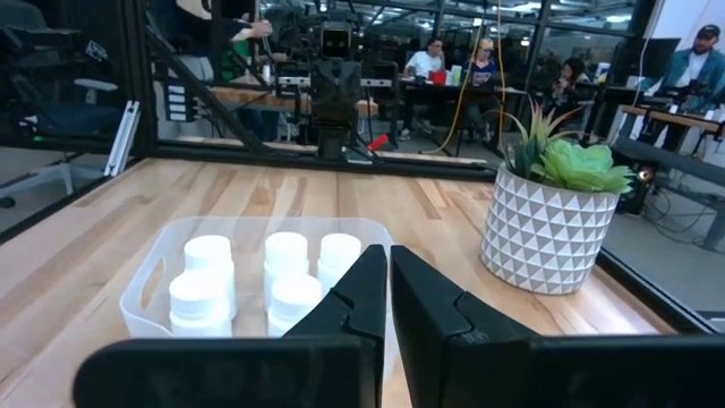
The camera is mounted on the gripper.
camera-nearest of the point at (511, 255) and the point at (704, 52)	The point at (511, 255).
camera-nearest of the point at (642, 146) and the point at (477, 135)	The point at (642, 146).
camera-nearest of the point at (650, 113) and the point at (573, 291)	The point at (573, 291).
